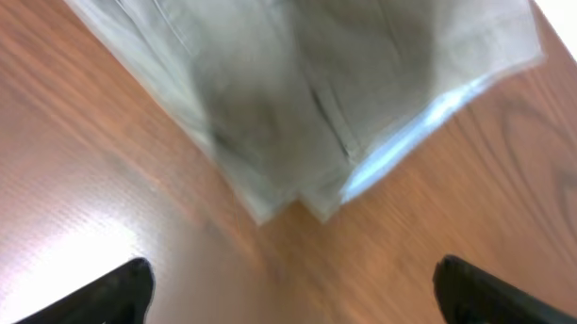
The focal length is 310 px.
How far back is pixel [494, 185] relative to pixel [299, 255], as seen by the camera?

Subtracting the depth of pixel [299, 255] from that of pixel [494, 185] gives 2.0 inches.

